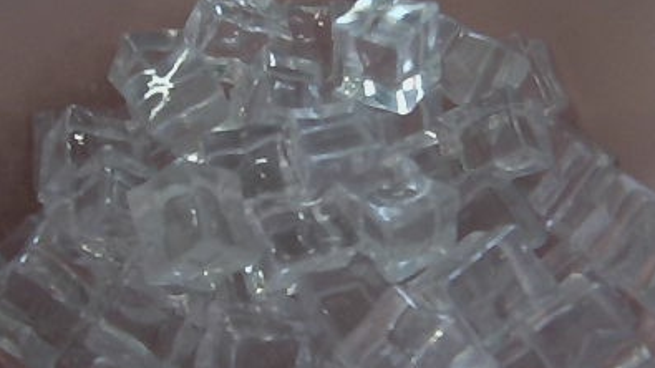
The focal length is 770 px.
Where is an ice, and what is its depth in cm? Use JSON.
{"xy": [387, 33], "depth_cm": 20.2}
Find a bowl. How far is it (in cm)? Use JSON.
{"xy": [15, 38], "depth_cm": 21.7}
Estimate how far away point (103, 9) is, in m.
0.24
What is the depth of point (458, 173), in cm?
21.2
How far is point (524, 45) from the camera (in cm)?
24.2
